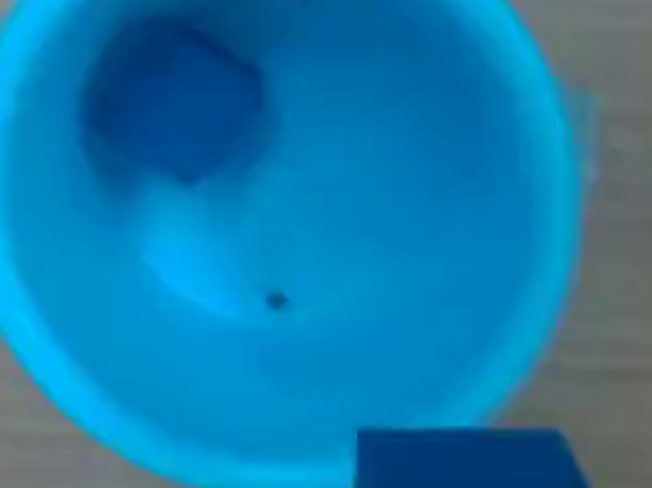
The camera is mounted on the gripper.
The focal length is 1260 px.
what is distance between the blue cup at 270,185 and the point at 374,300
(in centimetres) Approx. 3.3 cm
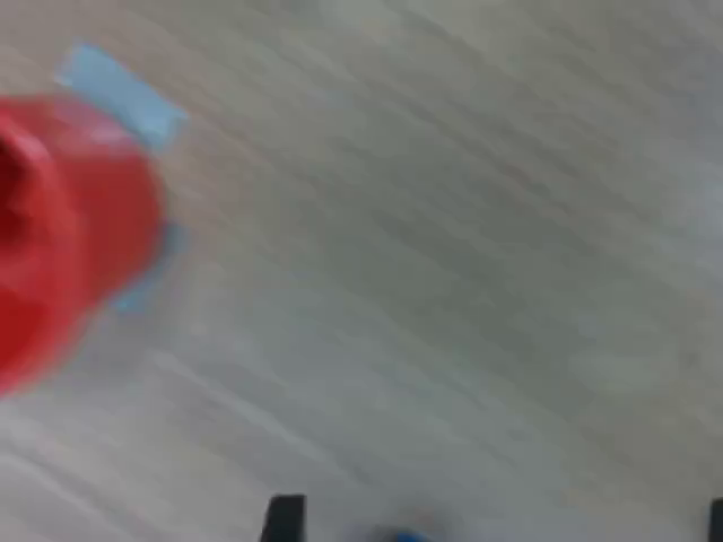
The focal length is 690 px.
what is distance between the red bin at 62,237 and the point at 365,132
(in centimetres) Approx. 10.6 cm
